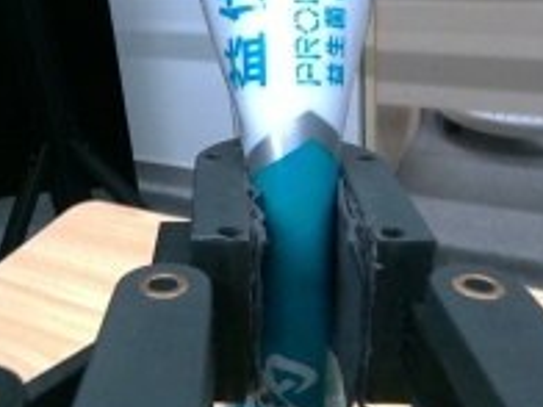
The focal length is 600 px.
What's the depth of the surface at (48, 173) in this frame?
149 centimetres
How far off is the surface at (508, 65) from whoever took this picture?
129 centimetres
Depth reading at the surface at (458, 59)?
132 centimetres
